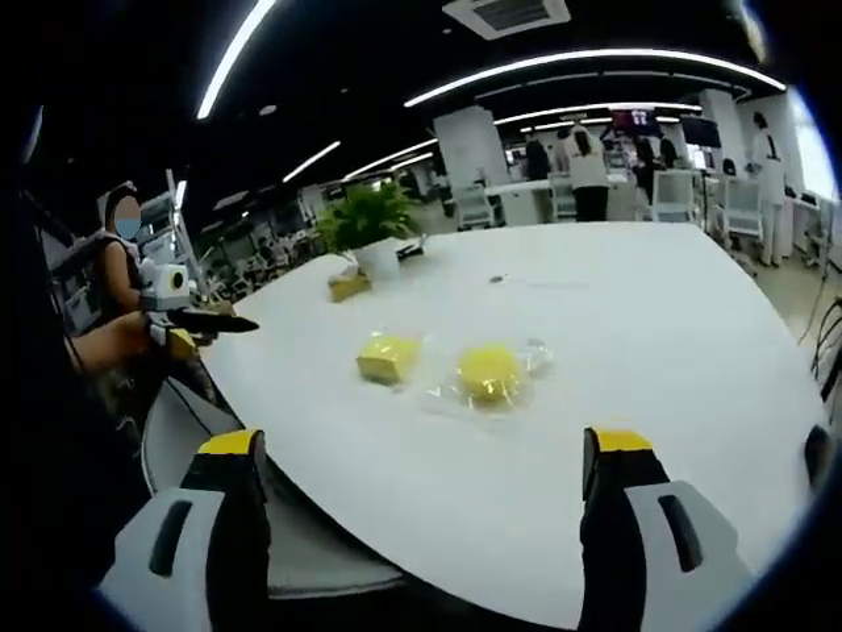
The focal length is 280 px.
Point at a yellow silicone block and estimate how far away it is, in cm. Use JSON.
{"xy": [387, 358], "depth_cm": 41.1}
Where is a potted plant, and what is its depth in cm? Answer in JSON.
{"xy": [361, 224], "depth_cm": 81.8}
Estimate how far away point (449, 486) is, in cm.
23.9
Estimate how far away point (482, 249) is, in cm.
94.1
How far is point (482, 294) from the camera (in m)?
0.620
